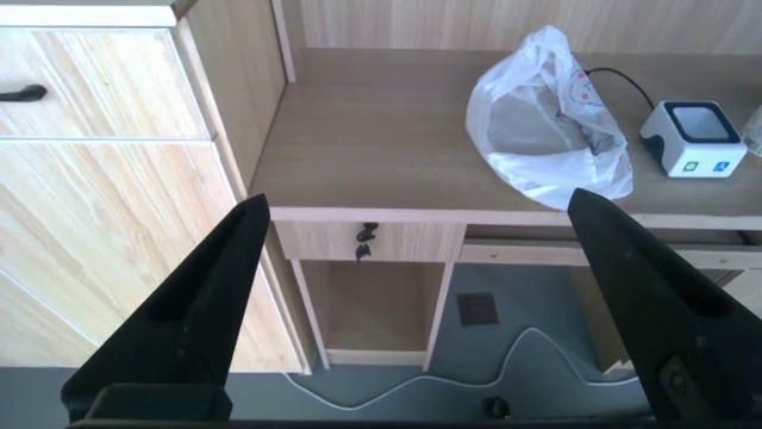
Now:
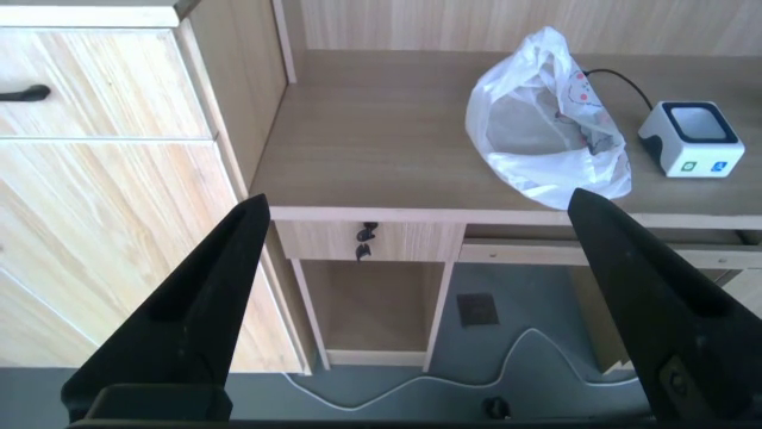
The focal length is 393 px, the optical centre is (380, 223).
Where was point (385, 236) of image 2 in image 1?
[385, 237]
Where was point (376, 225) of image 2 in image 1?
[376, 226]
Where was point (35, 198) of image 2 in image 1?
[32, 199]
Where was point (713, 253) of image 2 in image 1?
[714, 253]
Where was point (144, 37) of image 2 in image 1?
[141, 37]
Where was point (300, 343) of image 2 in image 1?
[300, 343]
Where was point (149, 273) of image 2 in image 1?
[148, 273]
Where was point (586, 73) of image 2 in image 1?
[587, 72]
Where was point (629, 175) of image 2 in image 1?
[630, 176]
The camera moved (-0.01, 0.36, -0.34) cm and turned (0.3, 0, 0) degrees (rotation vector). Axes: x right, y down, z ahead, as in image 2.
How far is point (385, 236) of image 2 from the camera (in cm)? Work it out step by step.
Match in image 1: (385, 237)
Lens distortion: small
Corrected for the turn = (385, 237) rotated by (-0.3, 0, 0) degrees = (385, 239)
Shift in y = 239 - 236 = 3 px, too small to triangulate
Depth ~ 60.8 cm
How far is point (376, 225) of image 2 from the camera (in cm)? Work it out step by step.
Match in image 1: (376, 226)
Lens distortion: small
Corrected for the turn = (376, 226) rotated by (-0.3, 0, 0) degrees = (376, 228)
Shift in y = 228 - 225 = 3 px, too small to triangulate
Depth ~ 58.3 cm
